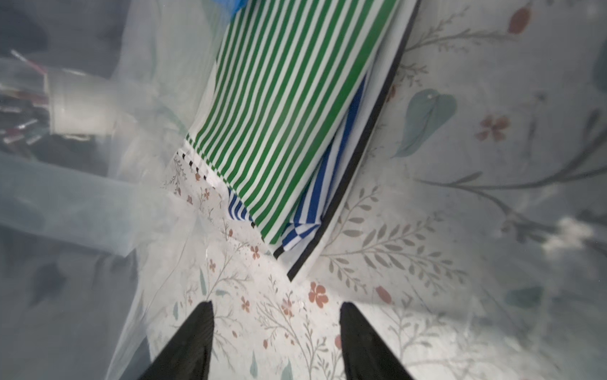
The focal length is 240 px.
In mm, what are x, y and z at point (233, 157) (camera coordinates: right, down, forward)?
(-57, -24, 188)

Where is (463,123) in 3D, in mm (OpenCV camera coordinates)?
(69, -27, 112)

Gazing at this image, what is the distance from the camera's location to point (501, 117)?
0.104 meters

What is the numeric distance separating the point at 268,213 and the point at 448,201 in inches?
4.01

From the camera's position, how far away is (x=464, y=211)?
115 mm

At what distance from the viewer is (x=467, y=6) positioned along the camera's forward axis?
0.106 metres

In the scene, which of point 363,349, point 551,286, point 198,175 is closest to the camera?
point 363,349

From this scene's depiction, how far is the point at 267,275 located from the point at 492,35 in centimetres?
19.3

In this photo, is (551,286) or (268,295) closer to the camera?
(551,286)

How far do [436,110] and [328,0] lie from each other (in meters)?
0.077

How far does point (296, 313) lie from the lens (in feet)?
0.614

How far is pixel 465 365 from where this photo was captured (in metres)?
0.122

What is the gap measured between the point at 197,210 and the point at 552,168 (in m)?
0.279

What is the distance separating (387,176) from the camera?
135 millimetres

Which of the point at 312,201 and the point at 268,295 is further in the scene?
the point at 268,295

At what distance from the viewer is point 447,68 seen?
11.3 cm

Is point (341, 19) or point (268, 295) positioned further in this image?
point (268, 295)

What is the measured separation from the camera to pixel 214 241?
255 millimetres

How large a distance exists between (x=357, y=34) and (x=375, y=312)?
0.140 metres

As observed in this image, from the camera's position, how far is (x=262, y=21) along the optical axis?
15.9cm

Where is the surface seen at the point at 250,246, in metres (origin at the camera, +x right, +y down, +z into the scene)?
(-0.050, 0.047, 0.216)

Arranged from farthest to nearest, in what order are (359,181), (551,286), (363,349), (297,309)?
(297,309) → (359,181) → (551,286) → (363,349)

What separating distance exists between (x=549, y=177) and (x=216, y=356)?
1.030 ft
